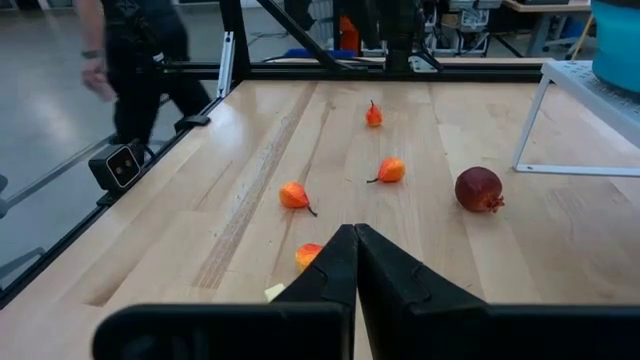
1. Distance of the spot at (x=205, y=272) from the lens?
Approximately 0.313 m.
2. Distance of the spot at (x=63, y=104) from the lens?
Approximately 2.920 m.
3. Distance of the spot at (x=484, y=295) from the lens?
Approximately 0.278 m.
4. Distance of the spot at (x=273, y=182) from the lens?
Approximately 0.427 m.
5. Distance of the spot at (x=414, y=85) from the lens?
Approximately 0.688 m.
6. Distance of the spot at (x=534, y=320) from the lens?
Approximately 0.034 m.
